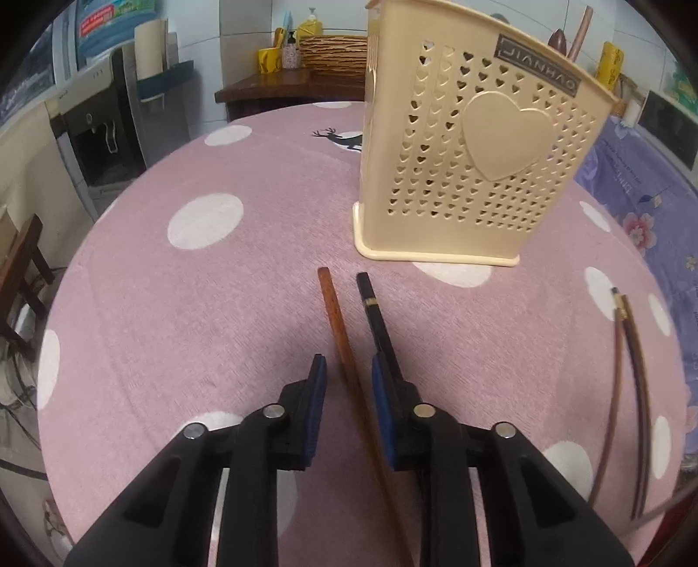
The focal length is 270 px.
<question>Of the surface at (x=328, y=154) and the surface at (x=308, y=98), is the latter farther from the camera?</question>
<answer>Yes</answer>
<question>How much distance separates the camera from the surface at (x=221, y=396) (mm)? Roughly is fine.</question>
<answer>116 millimeters</answer>
<question>what is distance between the surface at (x=500, y=130) and the surface at (x=221, y=396)
(in mm) Roughly is fine.</question>
<answer>189 millimeters</answer>
<question>From the camera, how far is the surface at (x=208, y=382) (mm)? Roughly is fine.</question>
<answer>119 millimeters</answer>
<question>Quick one: the surface at (x=500, y=130) nearer the lens than the surface at (x=305, y=292)?</question>
<answer>Yes</answer>
<question>How far is the surface at (x=261, y=159) from me, looking through this camera (mm)? Roughly is fine.</question>
<answer>248 millimeters</answer>
<question>How far would I have to move to get from the surface at (x=261, y=159) to the surface at (x=208, y=382) in a straight line (mm)? Roughly is fine.</question>
<answer>229 millimeters</answer>
